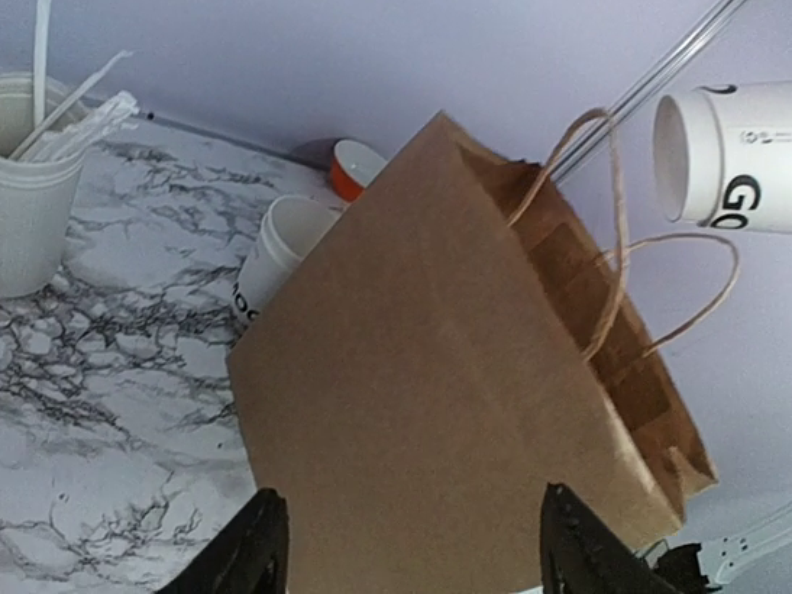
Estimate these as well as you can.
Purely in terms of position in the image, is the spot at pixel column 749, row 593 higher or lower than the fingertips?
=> lower
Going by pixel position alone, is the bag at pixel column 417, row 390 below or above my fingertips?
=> above
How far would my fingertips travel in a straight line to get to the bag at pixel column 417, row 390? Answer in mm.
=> 173 millimeters
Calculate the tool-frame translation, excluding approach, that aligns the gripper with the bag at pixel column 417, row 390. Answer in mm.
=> right: 4 millimeters and down: 91 millimeters
